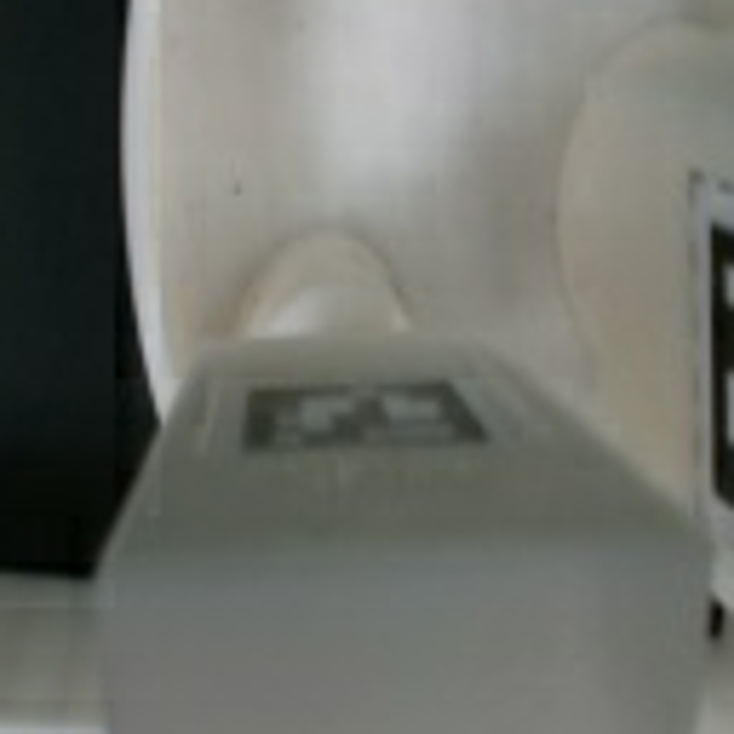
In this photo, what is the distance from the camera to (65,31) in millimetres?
144

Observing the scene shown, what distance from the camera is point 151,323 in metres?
0.144

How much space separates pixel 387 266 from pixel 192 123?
0.113 feet

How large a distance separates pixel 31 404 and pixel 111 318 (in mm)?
17

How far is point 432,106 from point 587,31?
0.026 meters

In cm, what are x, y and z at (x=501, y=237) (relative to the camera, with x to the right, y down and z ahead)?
(2.2, -1.2, 15.3)

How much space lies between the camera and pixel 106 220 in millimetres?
150

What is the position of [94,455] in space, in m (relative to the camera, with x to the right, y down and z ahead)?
(-0.048, 0.009, 0.156)

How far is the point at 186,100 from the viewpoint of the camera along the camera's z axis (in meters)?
0.144

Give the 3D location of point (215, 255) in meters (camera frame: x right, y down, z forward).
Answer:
(-0.025, -0.010, 0.148)

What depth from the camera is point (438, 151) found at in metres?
0.150

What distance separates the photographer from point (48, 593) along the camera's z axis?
0.510ft

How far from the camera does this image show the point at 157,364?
0.474ft

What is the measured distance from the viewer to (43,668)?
14.1 centimetres

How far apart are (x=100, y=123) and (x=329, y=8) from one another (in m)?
0.039

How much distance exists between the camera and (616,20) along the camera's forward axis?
15.0cm
